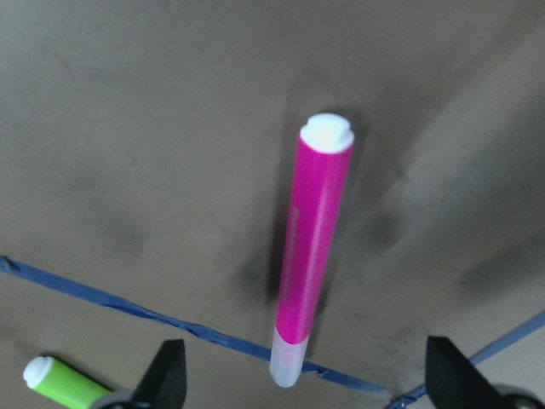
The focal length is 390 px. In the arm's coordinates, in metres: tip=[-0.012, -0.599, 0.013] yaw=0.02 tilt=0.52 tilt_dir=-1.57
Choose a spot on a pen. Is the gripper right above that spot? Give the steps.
Pen: at (315, 256)
Spot straight below the gripper: (303, 339)
Gap right in the picture ≈ 0.003 m
Gap up in the picture ≈ 0.048 m
Picture right, in the arm's axes = (cos(yaw), sin(yaw)) = (cos(0.02), sin(0.02)) = (1.000, 0.020)
Picture up, in the arm's axes = (-sin(yaw), cos(yaw)) = (-0.020, 1.000)
Move = gap right × picture right + gap up × picture up = 0.003 × (1.000, 0.020) + 0.048 × (-0.020, 1.000) = (0.002, 0.048) m
Goal = tip + move = (-0.012, -0.599) + (0.002, 0.048) = (-0.010, -0.551) m
Distance to move = √(0.002² + 0.048²) = 0.048 m
Lined up (within 0.02 m)? 0.048 ≥ 0.02, so no
